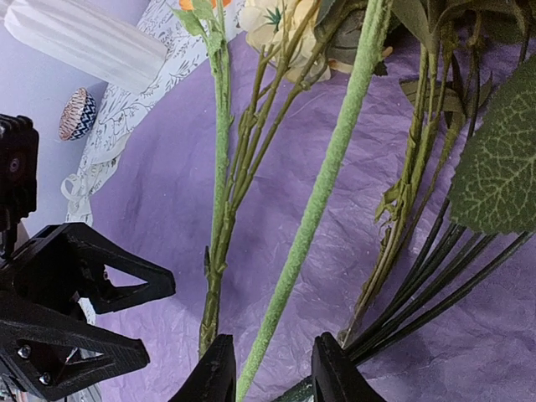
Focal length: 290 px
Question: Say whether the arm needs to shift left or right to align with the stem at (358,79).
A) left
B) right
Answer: B

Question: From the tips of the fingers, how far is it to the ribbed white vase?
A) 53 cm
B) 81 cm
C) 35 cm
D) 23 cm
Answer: C

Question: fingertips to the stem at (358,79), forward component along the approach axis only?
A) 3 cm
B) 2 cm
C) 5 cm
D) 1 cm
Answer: C

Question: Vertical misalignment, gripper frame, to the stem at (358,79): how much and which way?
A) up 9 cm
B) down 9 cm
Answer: A

